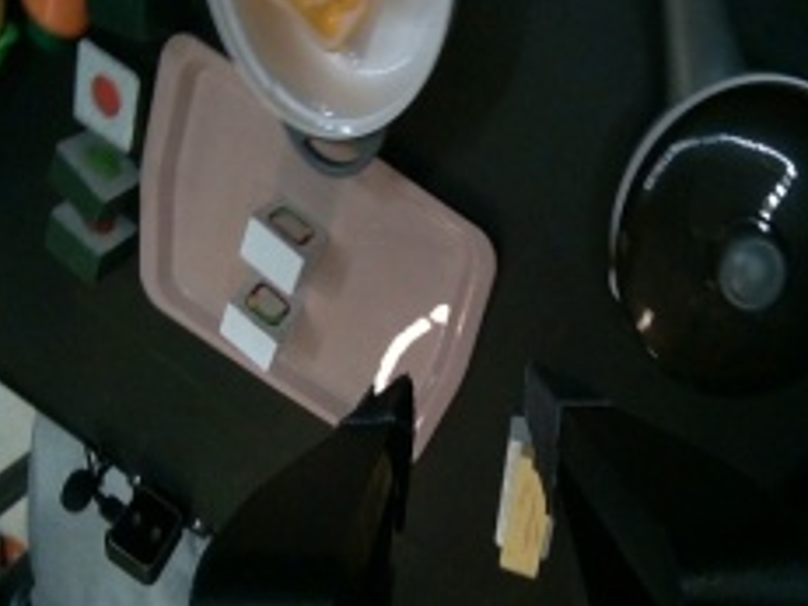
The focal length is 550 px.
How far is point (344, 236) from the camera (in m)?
0.306
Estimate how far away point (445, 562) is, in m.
0.377
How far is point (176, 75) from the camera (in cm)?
29.0
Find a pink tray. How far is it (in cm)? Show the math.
Position in the image: (397, 260)
Endpoints: (145, 154), (464, 364)
Span in pixels = sqrt((464 - 145)^2 + (364 - 154)^2) = 382 px
Real span ≈ 20.3 cm
Depth = focal length * real span / span in pixels = 550 * 20.3 / 382 = 29.2 cm
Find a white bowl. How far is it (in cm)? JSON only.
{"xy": [362, 89], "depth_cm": 25.2}
